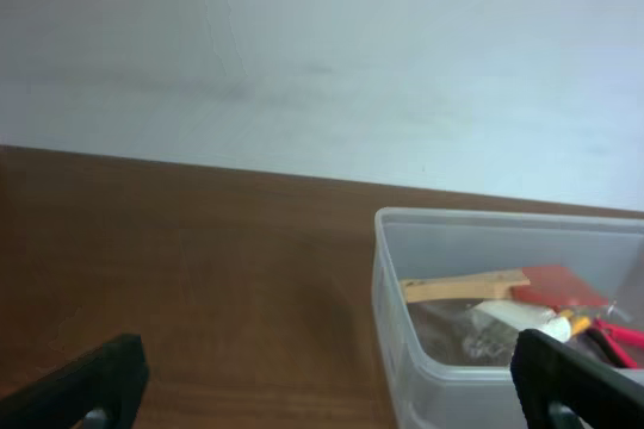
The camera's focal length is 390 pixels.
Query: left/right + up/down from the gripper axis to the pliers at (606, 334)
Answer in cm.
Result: 27.2 cm to the right and 20.1 cm down
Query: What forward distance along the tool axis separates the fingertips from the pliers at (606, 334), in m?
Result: Approximately 0.220 m
